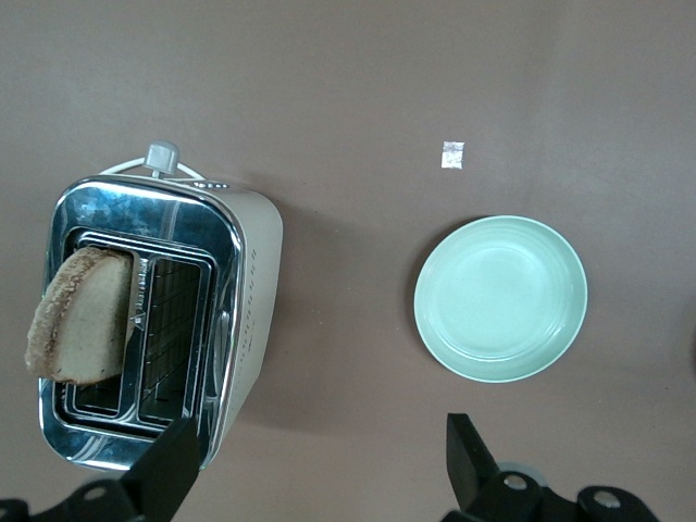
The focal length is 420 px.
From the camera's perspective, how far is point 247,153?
48.0 centimetres

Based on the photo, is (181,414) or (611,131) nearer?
(181,414)

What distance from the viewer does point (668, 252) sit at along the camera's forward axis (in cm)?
49.5

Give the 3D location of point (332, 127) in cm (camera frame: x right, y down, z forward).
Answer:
(-2.2, -15.5, 47.5)

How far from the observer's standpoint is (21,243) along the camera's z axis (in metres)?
0.501

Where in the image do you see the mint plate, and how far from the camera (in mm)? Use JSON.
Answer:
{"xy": [499, 300], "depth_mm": 500}

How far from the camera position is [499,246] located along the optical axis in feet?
1.595

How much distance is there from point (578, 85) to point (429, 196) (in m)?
0.203

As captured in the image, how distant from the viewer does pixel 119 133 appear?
477 millimetres

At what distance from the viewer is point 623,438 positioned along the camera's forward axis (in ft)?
1.764

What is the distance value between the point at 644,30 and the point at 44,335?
24.64 inches

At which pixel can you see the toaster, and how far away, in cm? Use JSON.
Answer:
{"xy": [234, 317], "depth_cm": 32.8}

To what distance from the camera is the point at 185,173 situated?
48.4cm

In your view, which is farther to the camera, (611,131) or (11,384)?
(11,384)

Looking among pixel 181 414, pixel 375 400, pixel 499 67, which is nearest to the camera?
pixel 181 414

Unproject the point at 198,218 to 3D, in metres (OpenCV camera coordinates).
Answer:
(-0.112, -0.035, 0.309)

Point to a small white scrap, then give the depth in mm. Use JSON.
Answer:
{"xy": [451, 154], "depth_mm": 478}

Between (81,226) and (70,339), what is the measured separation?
8.4 cm

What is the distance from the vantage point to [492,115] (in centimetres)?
47.0

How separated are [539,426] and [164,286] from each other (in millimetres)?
478
